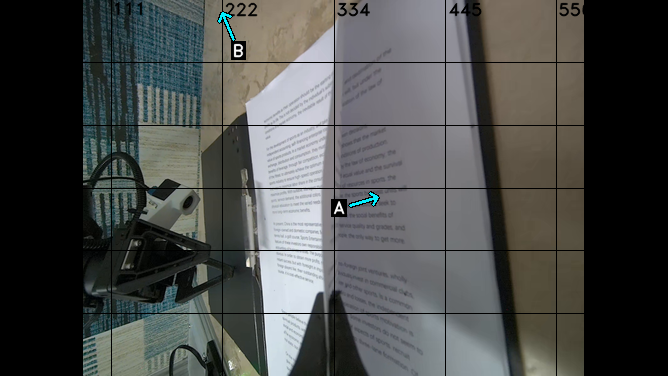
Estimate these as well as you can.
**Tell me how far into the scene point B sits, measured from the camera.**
322 mm

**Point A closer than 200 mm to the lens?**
Yes

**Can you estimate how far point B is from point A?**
382 mm

